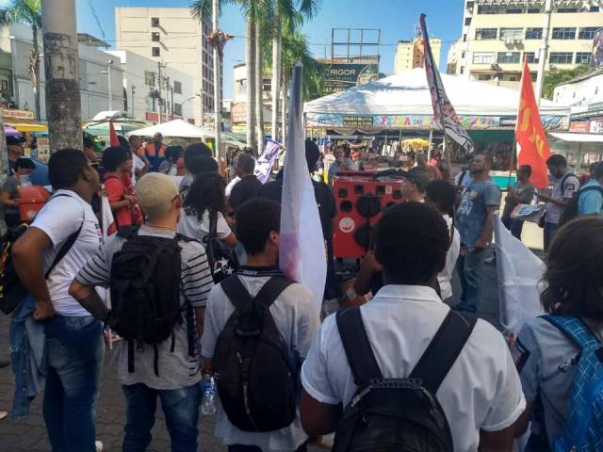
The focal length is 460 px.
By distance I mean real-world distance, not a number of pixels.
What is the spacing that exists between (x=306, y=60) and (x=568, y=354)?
92.5 ft

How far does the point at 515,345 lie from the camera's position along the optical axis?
5.20 feet

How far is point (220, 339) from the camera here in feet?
6.00

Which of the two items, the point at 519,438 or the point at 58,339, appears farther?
the point at 58,339

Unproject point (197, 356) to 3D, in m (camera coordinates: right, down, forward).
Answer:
(-0.50, 0.63, 2.20)

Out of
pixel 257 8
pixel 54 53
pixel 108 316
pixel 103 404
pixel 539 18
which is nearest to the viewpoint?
pixel 108 316

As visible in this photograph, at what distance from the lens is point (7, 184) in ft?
14.6

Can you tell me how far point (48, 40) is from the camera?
4.20 meters

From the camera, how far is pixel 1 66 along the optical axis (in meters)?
34.4

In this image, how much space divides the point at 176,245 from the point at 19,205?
6.50 ft

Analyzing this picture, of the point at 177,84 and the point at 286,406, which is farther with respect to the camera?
the point at 177,84

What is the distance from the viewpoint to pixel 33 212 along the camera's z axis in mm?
3357

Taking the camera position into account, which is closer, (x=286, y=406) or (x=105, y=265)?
(x=286, y=406)

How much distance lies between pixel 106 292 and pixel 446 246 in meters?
2.23

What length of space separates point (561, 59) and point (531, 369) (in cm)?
7455

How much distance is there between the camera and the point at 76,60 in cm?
439

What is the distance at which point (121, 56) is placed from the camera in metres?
52.7

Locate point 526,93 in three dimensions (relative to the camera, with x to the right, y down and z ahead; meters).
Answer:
(2.72, -1.60, 5.55)

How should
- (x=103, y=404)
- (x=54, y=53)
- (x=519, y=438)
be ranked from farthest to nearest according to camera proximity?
(x=54, y=53), (x=103, y=404), (x=519, y=438)

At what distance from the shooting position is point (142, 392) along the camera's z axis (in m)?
2.21

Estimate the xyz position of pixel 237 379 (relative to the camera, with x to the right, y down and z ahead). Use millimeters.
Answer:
(-245, 592, 1763)

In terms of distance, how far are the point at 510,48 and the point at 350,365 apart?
73.0 meters

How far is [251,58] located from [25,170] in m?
12.2
